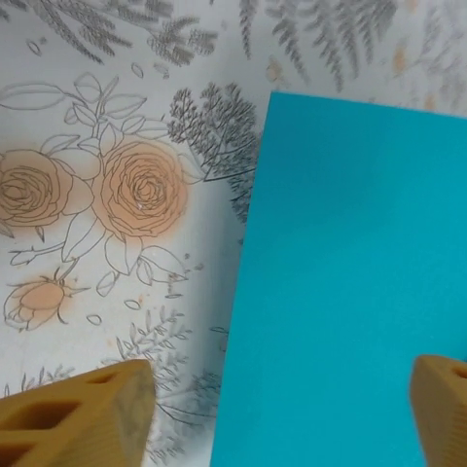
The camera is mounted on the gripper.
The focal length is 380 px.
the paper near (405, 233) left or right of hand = right
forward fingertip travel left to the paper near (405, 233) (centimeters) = 7.5
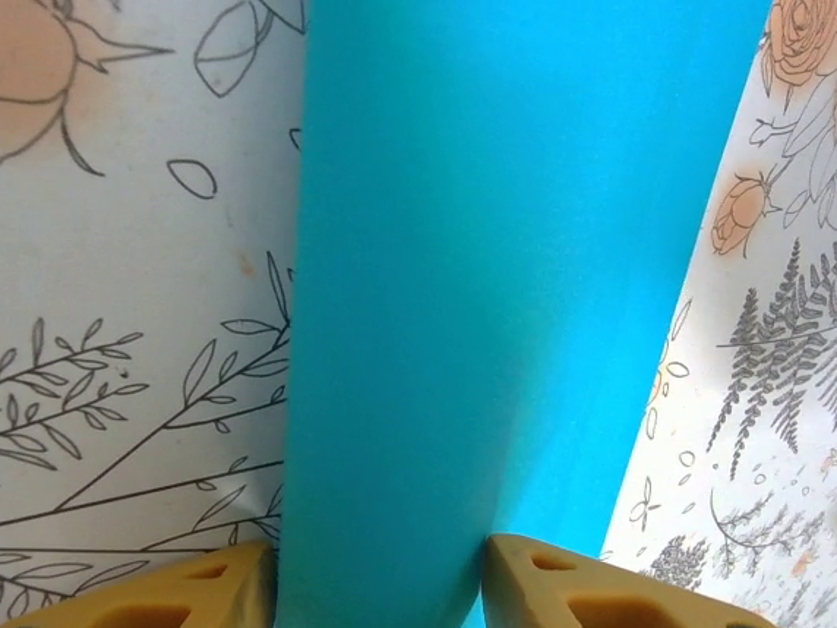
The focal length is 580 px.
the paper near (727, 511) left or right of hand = right
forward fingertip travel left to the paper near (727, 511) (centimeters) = 8.2
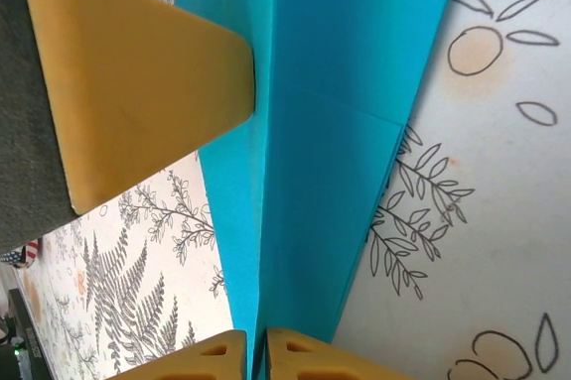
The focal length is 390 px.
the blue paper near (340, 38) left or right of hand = right
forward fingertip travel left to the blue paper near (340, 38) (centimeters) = 1.5
